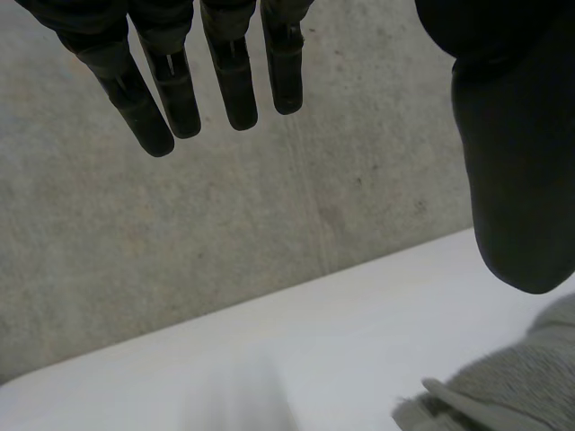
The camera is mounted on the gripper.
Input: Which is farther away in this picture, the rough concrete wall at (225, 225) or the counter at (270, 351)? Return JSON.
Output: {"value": "rough concrete wall"}
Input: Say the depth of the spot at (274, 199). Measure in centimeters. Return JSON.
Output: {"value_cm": 61.4}
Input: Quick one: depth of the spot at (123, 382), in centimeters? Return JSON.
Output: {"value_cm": 44.6}
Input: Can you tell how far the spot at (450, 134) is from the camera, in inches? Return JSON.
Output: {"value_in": 26.8}
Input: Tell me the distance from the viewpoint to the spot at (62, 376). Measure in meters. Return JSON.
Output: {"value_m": 0.506}
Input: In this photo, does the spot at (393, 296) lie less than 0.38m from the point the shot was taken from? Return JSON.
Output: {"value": false}
